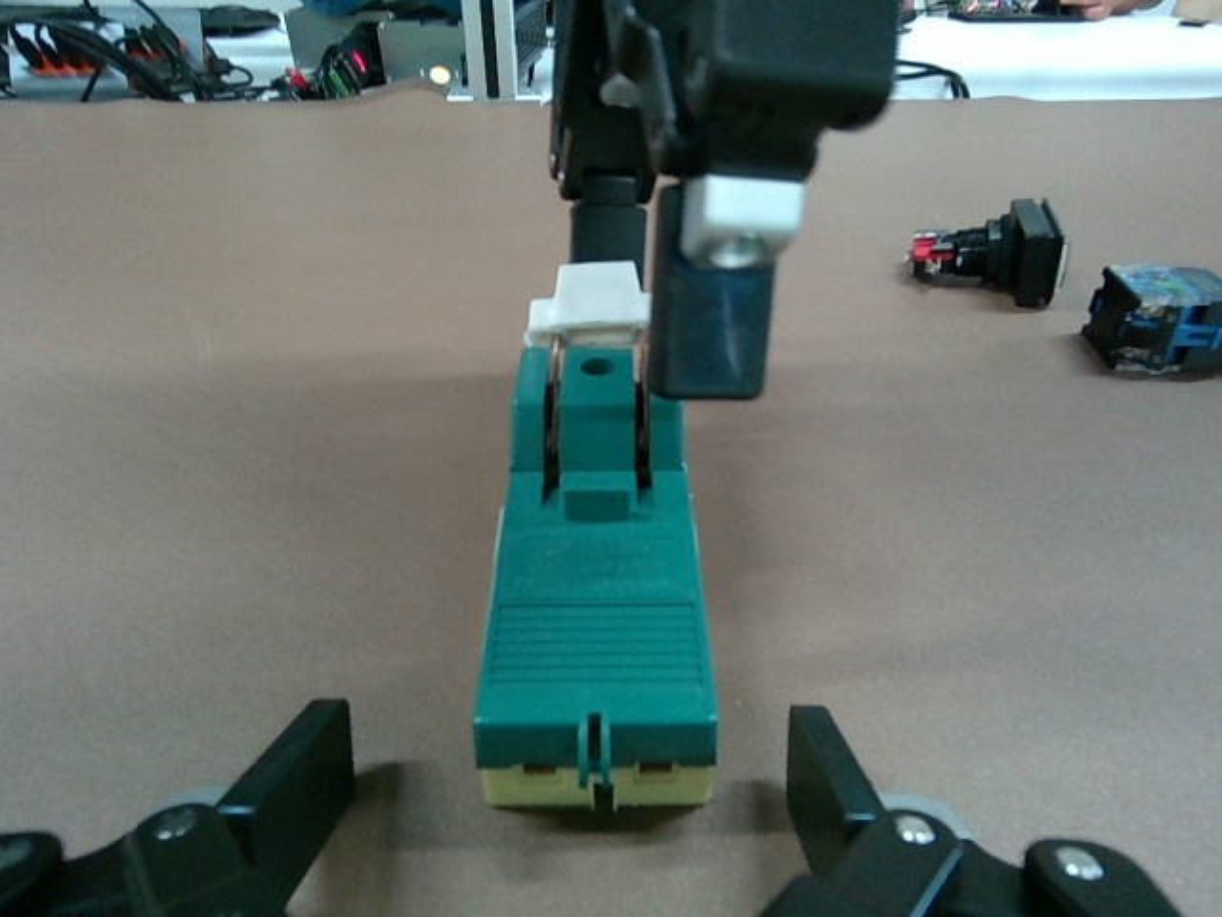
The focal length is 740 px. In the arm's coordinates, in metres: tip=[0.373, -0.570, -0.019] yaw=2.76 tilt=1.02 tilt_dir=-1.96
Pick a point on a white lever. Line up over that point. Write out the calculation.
White lever: pixel (590, 304)
Spot straight below the gripper: (570, 746)
Offset right in the image ≈ 0.003 m
Offset up in the image ≈ 0.090 m
Image right, in the arm's axes = (cos(yaw), sin(yaw)) = (cos(2.76), sin(2.76)) = (-0.928, 0.372)
Image up, in the arm's axes = (-sin(yaw), cos(yaw)) = (-0.372, -0.928)
Move = offset right × image right + offset up × image up = 0.003 × (-0.928, 0.372) + 0.090 × (-0.372, -0.928) = (-0.036, -0.082) m
Target = tip + move = (0.373, -0.570) + (-0.036, -0.082) = (0.337, -0.652) m
Distance to move = √((-0.036)² + (-0.082)²) = 0.090 m
Lined up already (within 0.02 m)? 0.090 ≥ 0.02, so no
